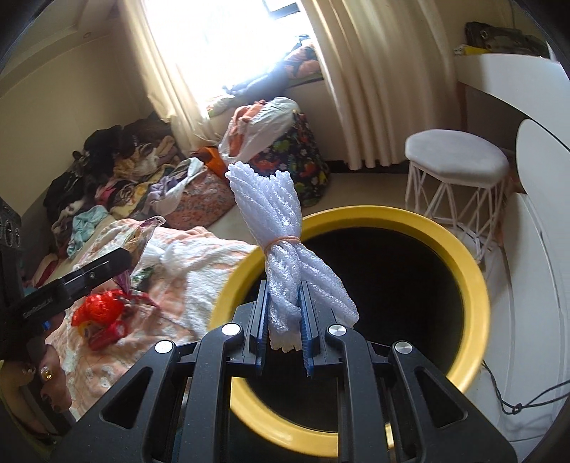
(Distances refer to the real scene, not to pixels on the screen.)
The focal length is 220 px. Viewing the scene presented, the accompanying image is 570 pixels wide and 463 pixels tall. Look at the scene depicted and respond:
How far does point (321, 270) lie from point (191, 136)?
1.812 metres

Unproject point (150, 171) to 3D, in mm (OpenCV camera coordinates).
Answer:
(-1099, -518, 1510)

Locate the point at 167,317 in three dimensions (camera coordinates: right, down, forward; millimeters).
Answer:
(-161, 116, 257)

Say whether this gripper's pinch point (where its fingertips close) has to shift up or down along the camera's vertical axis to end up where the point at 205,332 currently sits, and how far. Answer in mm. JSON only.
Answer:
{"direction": "down", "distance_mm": 82}

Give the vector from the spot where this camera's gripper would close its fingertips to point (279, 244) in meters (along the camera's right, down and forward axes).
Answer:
(-0.004, -0.030, 0.014)

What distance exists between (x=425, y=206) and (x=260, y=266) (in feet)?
2.715

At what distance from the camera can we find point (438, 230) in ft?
0.638

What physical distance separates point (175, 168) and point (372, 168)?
4.779 ft

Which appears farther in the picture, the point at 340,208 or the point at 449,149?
the point at 449,149

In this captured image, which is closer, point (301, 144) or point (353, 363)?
point (353, 363)

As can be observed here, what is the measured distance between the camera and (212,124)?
5.226 feet

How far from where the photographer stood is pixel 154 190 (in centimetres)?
132.9

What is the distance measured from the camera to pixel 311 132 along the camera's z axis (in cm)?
118.0

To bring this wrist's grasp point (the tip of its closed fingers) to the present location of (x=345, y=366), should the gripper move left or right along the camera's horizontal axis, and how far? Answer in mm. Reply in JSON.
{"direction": "right", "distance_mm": 19}

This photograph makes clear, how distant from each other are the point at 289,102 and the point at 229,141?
0.396 metres

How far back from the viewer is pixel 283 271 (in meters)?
0.124

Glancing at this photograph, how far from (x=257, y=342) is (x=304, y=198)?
3.856 ft

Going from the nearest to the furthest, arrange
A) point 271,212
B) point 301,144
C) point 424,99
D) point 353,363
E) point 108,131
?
point 353,363
point 271,212
point 424,99
point 301,144
point 108,131

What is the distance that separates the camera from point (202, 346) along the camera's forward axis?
68 mm

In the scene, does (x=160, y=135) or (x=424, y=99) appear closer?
(x=424, y=99)

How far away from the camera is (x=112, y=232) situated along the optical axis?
63.9 centimetres

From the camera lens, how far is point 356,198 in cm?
115.8

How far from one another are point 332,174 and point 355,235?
123.5 cm

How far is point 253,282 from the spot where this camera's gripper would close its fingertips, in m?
0.136

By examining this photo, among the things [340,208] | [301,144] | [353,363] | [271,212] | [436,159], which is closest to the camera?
[353,363]

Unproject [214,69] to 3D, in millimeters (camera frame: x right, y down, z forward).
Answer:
(-608, -1441, 1441)

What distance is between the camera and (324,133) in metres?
1.216
